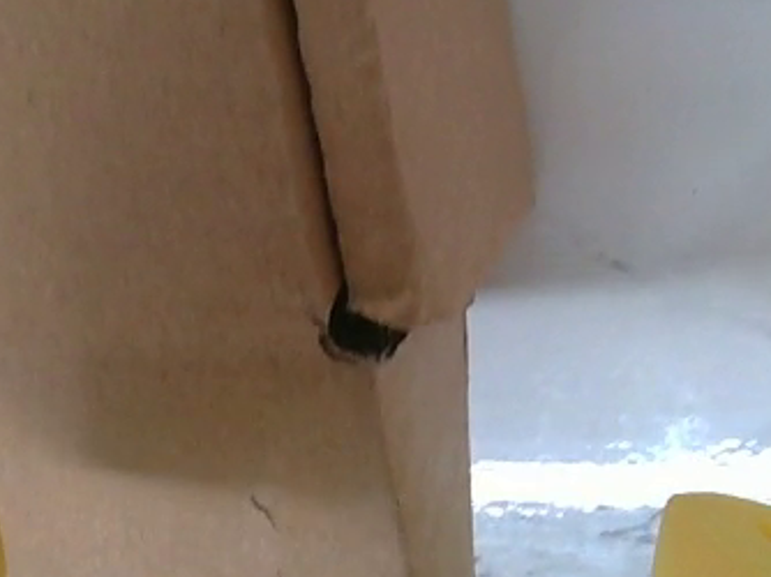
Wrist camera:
In the wrist camera image, does the gripper need to move up or down to point straight at the box at (54,107)? Tell me briefly.
Pointing the TCP at the box at (54,107) means moving it in the image up.
From this vantage point, how far off is the box at (54,107)? Round it. Tell me briefly.
Seen from the camera, the box at (54,107) lies at a depth of 4 inches.
